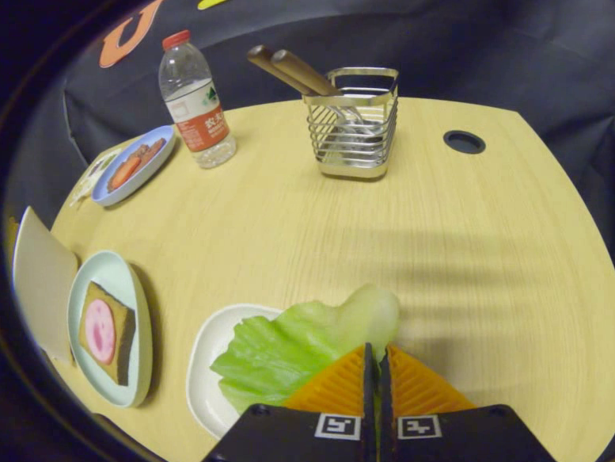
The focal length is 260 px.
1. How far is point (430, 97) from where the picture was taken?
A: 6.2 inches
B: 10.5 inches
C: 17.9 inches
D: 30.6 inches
C
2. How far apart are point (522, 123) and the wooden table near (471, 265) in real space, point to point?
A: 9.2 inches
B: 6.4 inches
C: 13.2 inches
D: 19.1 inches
C
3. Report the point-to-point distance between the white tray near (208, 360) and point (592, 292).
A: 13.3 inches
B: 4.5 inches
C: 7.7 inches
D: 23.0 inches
A
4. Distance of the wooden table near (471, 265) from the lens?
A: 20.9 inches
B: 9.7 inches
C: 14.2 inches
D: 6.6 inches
D
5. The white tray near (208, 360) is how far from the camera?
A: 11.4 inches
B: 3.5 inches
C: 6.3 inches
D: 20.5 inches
C
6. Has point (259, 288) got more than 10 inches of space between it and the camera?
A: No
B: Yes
A
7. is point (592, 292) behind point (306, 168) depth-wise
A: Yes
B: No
B
